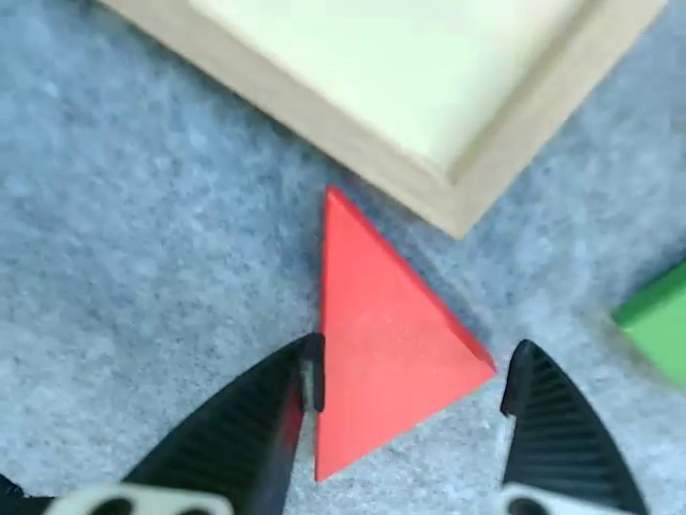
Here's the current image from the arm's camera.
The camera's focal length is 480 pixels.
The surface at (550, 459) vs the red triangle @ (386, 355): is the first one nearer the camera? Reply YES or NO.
YES.
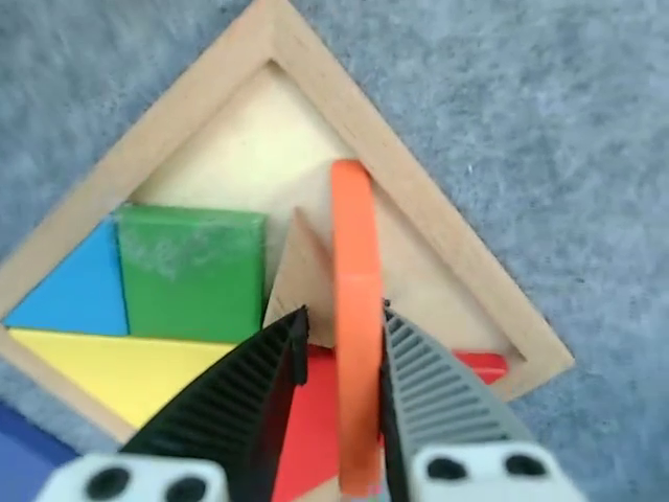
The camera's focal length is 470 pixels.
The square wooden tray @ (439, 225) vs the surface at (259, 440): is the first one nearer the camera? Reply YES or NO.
NO.
